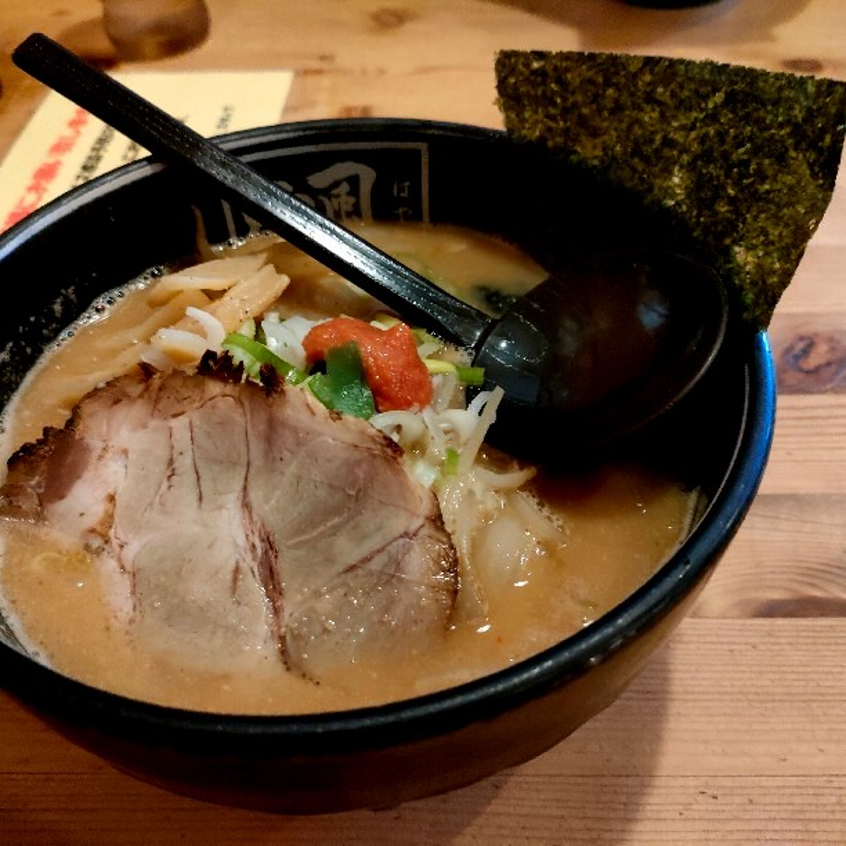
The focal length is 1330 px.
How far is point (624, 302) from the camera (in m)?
0.287
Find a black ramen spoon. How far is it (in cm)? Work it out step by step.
Position in the image: (532, 349)
Edges: (13, 55), (687, 387)
Apparent span = sqrt((687 - 13)**2 + (387 - 55)**2) = 751 px
Physical span ~ 16.4 cm
Depth = focal length * physical span / apparent span = 1330 * 16.4 / 751 = 29.0 cm
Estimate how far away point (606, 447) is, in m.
0.274
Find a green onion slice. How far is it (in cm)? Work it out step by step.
Position in the image: (260, 357)
Edges: (224, 339), (303, 380)
Apparent span = sqrt((303 - 224)**2 + (380 - 339)**2) = 89 px
Physical span ~ 2.0 cm
Depth = focal length * physical span / apparent span = 1330 * 2.0 / 89 = 29.9 cm
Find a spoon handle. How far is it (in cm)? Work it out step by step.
Position in the image: (253, 191)
Edges: (21, 46), (477, 336)
Apparent span = sqrt((477 - 21)**2 + (336 - 46)**2) = 540 px
Physical span ~ 12.5 cm
Depth = focal length * physical span / apparent span = 1330 * 12.5 / 540 = 30.8 cm
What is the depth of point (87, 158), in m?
0.408
